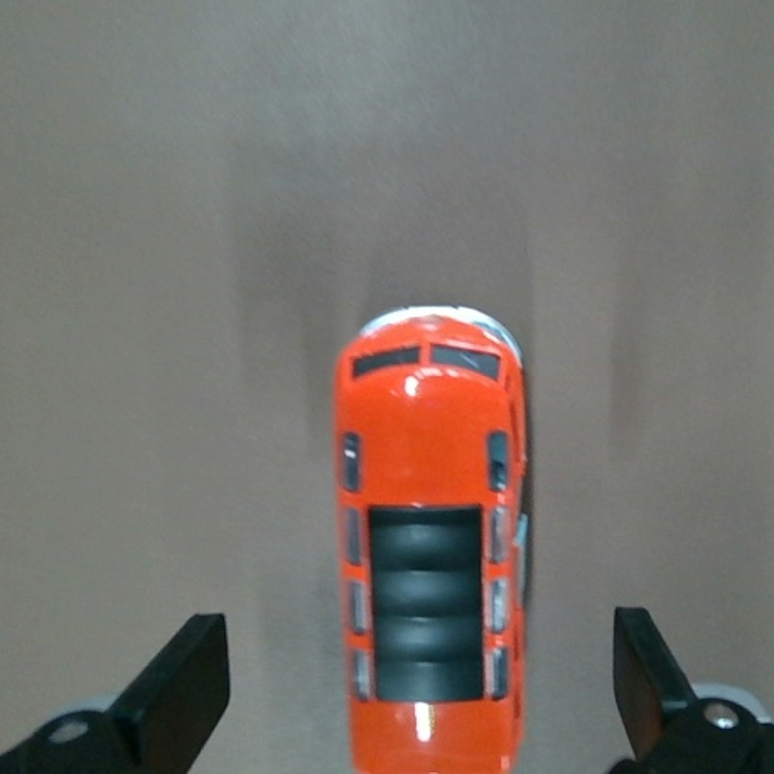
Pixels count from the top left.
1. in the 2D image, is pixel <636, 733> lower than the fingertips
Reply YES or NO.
YES.
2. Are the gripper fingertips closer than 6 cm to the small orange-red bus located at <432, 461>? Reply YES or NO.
YES.
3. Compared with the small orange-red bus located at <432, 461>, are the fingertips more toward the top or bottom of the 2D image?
Bottom.
